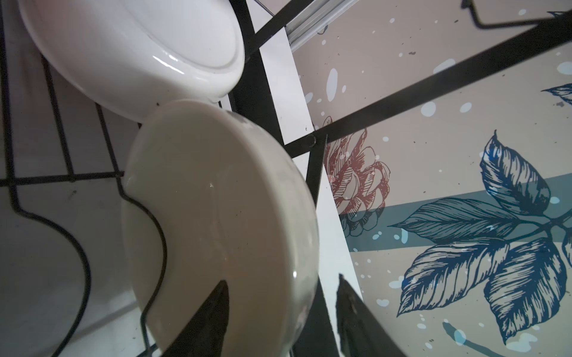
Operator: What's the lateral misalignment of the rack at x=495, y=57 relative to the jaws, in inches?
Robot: 5 to the right
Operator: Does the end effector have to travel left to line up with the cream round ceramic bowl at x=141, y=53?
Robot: Yep
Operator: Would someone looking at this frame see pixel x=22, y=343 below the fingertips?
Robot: Yep
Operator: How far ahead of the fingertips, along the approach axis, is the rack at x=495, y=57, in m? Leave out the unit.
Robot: 0.07
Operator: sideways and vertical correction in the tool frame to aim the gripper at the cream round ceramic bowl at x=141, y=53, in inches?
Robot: 2 to the left; 4 up
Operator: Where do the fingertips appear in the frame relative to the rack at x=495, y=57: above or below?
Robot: Below
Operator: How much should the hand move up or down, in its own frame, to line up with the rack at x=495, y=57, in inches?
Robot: 4 up
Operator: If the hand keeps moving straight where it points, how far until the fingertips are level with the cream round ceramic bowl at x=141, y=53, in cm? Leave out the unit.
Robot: 4
